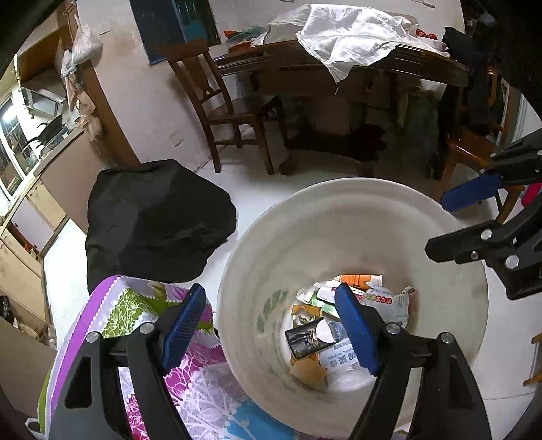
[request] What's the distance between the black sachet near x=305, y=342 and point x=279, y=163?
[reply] 45.7 in
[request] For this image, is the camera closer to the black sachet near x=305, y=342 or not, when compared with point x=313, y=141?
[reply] yes
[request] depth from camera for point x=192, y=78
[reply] 37.0 in
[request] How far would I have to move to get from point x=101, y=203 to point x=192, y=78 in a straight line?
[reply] 34.9 in
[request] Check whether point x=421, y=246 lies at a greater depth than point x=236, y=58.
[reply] no
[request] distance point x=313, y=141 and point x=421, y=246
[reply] 38.2 in
